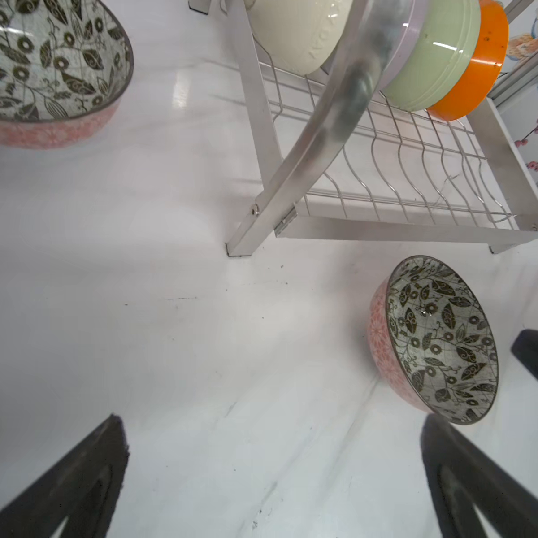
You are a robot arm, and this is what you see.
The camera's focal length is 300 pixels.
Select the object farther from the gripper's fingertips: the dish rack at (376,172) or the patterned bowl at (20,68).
dish rack

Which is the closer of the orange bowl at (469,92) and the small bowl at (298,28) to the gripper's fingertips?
small bowl

